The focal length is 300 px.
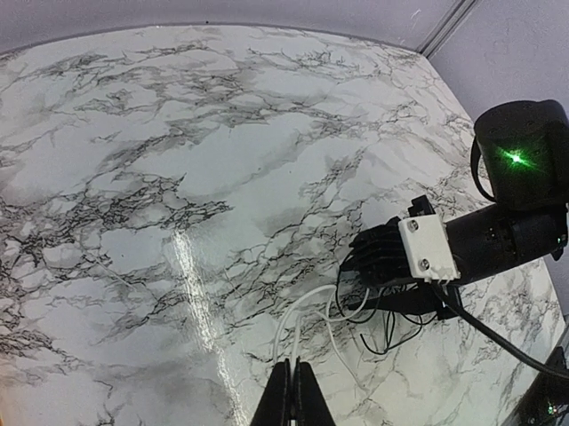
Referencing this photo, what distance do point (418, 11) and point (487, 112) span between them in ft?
1.73

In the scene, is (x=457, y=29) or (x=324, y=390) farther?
(x=457, y=29)

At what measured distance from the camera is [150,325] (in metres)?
0.21

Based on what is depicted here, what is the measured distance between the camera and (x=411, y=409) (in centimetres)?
25.0

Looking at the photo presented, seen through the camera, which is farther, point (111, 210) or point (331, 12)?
point (331, 12)

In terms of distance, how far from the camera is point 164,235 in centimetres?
24.7

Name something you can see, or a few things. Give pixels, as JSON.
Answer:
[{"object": "white cable", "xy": [298, 327]}]

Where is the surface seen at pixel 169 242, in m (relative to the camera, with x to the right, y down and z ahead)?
(-0.105, 0.021, 0.246)

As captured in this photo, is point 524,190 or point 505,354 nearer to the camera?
point 524,190

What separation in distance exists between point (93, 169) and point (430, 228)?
29.5cm

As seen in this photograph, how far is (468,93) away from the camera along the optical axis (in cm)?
58.9

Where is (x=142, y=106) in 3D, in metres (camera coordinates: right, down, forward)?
(-0.165, -0.125, 0.293)

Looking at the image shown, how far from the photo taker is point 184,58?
34.4 cm

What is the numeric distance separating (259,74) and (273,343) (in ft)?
1.08

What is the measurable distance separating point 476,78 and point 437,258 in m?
0.62

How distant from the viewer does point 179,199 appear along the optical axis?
0.871ft

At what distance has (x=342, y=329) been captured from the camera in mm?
266

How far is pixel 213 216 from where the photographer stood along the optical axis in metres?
0.27
